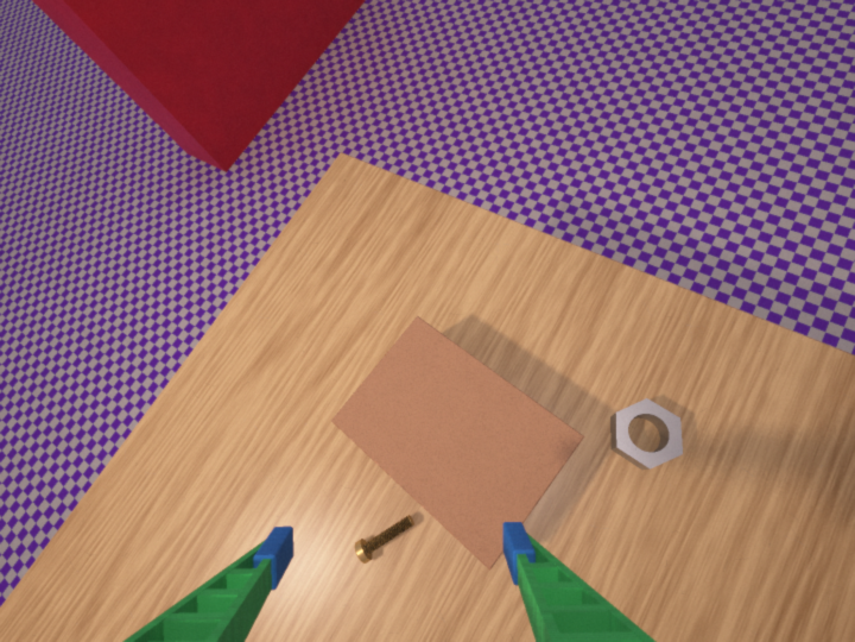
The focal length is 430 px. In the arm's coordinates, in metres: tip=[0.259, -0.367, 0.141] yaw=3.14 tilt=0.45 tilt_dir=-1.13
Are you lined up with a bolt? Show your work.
Bolt: at (381, 539)
Spot straight below the gripper: (456, 514)
Gap right in the image ≈ -0.058 m
Gap up in the image ≈ -0.017 m
Image right, in the arm's axes = (cos(yaw), sin(yaw)) = (cos(3.14), sin(3.14)) = (-1.000, 0.002)
Image up, in the arm's axes = (-sin(yaw), cos(yaw)) = (-0.002, -1.000)
Move = gap right × image right + gap up × image up = -0.058 × (-1.000, 0.002) + (-0.017) × (-0.002, -1.000) = (0.058, 0.017) m
Target = tip + move = (0.259, -0.367) + (0.058, 0.017) = (0.317, -0.350) m
Distance to move = √(0.058² + 0.017²) = 0.060 m
Lined up (within 0.02 m)? 0.060 ≥ 0.02, so no
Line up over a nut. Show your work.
Nut: at (663, 426)
Spot straight below the gripper: (456, 514)
Gap right in the image ≈ 0.134 m
Gap up in the image ≈ 0.049 m
Image right, in the arm's axes = (cos(yaw), sin(yaw)) = (cos(3.14), sin(3.14)) = (-1.000, 0.002)
Image up, in the arm's axes = (-sin(yaw), cos(yaw)) = (-0.002, -1.000)
Move = gap right × image right + gap up × image up = 0.134 × (-1.000, 0.002) + 0.049 × (-0.002, -1.000) = (-0.134, -0.049) m
Target = tip + move = (0.259, -0.367) + (-0.134, -0.049) = (0.125, -0.416) m
Distance to move = √((-0.134)² + (-0.049)²) = 0.143 m
Lined up before moving (within 0.02 m)? 0.143 ≥ 0.02, so no
